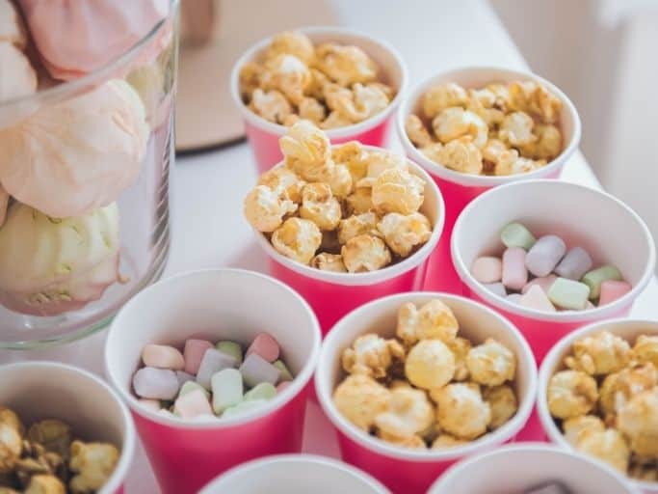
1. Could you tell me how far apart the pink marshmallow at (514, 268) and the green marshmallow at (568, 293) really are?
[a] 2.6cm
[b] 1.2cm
a
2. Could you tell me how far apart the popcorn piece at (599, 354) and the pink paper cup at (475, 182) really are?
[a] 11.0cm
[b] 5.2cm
a
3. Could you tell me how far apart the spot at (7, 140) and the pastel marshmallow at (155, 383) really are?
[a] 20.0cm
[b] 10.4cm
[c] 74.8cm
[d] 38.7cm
b
